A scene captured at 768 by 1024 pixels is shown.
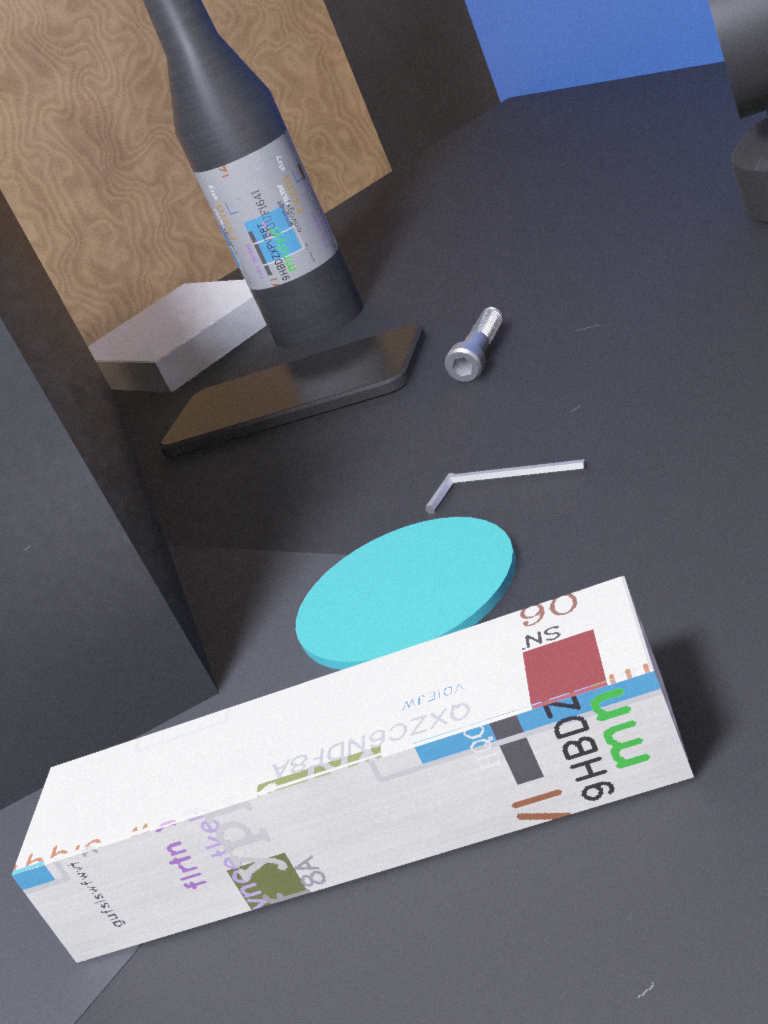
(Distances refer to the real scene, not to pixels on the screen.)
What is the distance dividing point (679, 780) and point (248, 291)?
22.13 inches

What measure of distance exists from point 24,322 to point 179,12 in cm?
30.0

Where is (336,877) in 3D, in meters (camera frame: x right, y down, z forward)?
(-0.013, 0.100, 0.342)

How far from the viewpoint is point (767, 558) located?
0.394 meters

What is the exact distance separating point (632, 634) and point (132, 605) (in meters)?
0.187

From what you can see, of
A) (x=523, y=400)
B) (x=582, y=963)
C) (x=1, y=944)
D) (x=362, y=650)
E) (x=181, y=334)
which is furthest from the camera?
(x=181, y=334)

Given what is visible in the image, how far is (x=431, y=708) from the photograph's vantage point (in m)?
0.330

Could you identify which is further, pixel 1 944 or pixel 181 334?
pixel 181 334

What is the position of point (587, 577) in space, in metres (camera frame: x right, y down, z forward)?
(0.069, 0.022, 0.424)

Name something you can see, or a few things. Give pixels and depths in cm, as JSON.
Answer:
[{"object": "box", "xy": [178, 336], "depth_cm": 79.3}, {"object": "hex key", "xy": [502, 475], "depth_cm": 50.5}]

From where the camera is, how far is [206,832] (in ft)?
1.099

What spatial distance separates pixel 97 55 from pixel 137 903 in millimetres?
958

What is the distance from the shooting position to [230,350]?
80.0cm

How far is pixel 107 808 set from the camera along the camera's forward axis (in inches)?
13.79

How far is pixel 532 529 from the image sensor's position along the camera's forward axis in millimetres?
465

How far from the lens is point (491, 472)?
50.8 cm

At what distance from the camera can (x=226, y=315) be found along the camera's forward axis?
31.30 inches

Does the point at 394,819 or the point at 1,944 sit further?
the point at 1,944
